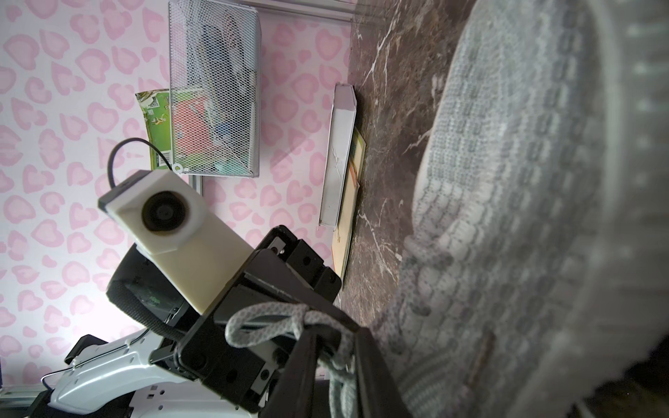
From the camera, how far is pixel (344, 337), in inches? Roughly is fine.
Roughly 4 in.

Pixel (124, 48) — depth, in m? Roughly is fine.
Roughly 0.58 m.

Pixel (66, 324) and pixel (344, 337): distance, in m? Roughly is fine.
Roughly 1.01 m.

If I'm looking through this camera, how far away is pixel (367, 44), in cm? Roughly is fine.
Roughly 42 cm.

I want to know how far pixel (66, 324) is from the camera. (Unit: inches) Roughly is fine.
Roughly 27 in.

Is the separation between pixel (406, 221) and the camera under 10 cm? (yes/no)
No.

